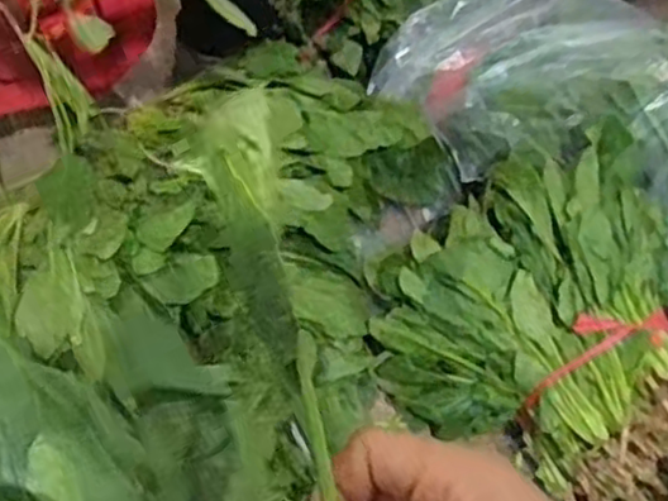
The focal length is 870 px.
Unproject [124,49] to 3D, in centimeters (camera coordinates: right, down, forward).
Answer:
(-28.2, -27.0, 115.9)

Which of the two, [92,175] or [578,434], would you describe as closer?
[578,434]

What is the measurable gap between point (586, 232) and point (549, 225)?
43 millimetres

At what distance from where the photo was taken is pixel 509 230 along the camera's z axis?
96.9 cm

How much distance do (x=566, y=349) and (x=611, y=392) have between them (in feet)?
0.205

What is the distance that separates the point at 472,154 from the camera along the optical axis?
111.6cm

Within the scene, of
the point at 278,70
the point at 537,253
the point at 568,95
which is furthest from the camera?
the point at 278,70

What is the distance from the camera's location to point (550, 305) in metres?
0.913

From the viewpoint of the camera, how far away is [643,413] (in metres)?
0.861

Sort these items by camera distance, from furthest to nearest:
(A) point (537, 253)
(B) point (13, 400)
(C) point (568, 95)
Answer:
1. (C) point (568, 95)
2. (A) point (537, 253)
3. (B) point (13, 400)

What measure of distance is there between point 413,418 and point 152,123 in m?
0.513

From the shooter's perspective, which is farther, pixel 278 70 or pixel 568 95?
pixel 278 70

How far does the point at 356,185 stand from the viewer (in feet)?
3.766

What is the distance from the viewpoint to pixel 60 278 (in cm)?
100.8

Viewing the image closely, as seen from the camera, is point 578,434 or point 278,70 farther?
point 278,70

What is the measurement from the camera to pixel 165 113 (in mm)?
1200

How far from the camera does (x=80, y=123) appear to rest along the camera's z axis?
0.907 m

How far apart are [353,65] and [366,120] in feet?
0.685

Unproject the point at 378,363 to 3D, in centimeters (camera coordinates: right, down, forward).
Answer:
(5.3, 13.4, 103.3)

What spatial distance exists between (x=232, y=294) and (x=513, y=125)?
1.338ft

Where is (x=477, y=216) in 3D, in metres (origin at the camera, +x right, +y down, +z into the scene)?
(0.162, -0.038, 0.996)

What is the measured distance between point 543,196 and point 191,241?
391 millimetres

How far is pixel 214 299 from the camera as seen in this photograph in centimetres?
96.9
